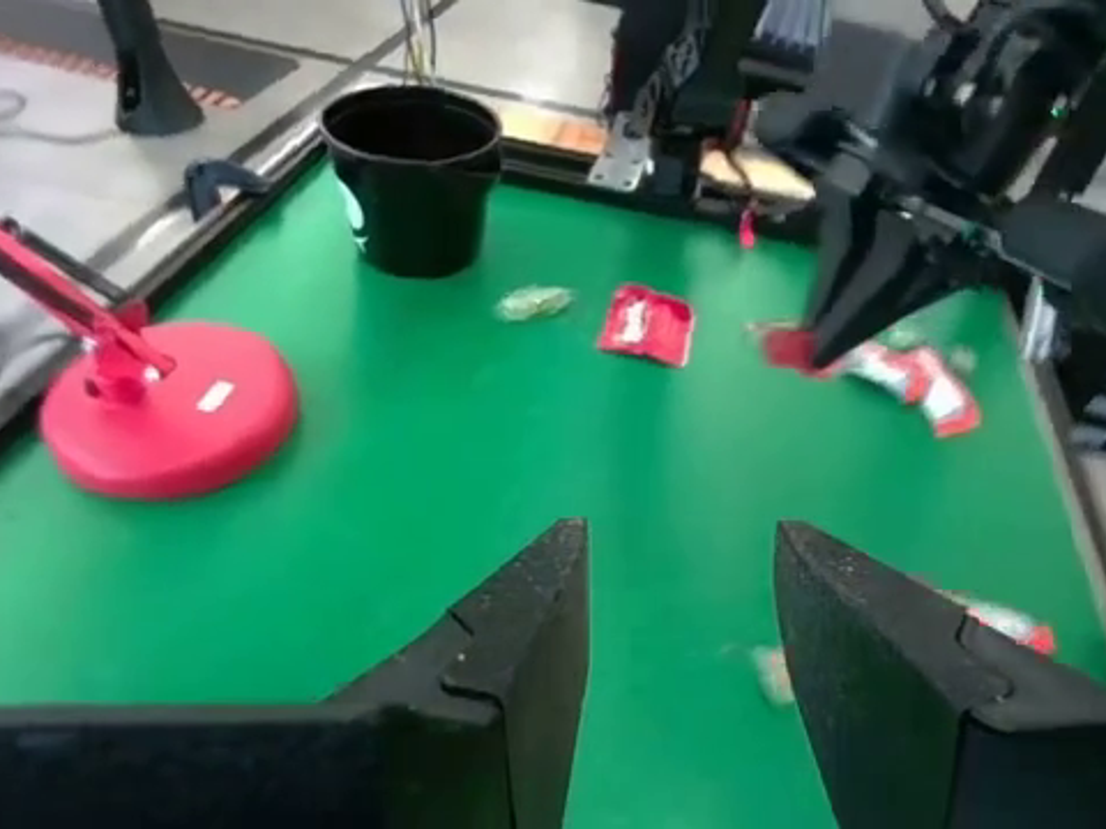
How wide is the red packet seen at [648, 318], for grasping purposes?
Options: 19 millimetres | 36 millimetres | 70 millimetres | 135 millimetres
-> 70 millimetres
